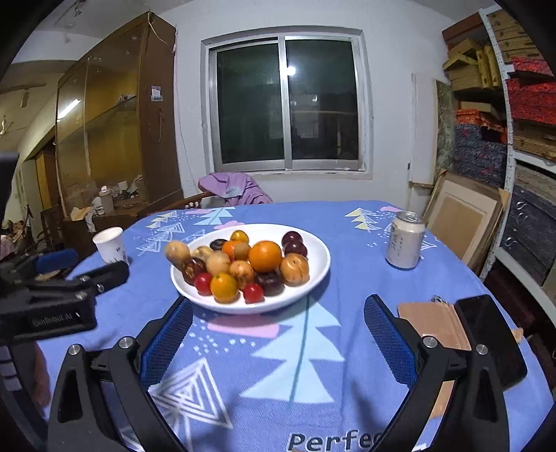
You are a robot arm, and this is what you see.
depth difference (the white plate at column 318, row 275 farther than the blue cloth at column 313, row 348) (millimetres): 82
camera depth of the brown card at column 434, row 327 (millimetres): 202
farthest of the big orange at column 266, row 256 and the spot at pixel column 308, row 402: big orange at column 266, row 256
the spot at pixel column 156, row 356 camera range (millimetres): 65
